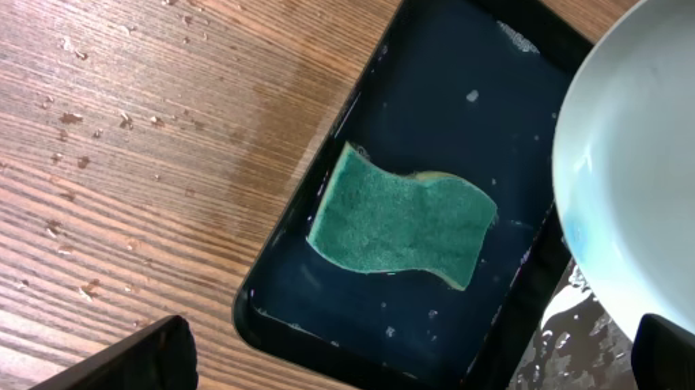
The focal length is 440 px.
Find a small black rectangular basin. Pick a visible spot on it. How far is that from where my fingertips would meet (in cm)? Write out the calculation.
Where the fingertips would meet: at (410, 339), depth ≈ 9.5 cm
Small black rectangular basin: at (453, 99), depth ≈ 31.1 cm
Ahead = object depth − fingertip depth = 31.1 − 9.5 = 21.6 cm
Right of the fingertips ≈ 2.8 cm
Down from the fingertips ≈ -9.2 cm
Distance = √(ahead² + right² + down²) = √(21.6² + 2.8² + (-9.2)²) = 23.6 cm
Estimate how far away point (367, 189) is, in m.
0.267
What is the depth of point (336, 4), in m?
0.284
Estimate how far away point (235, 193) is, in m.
0.273
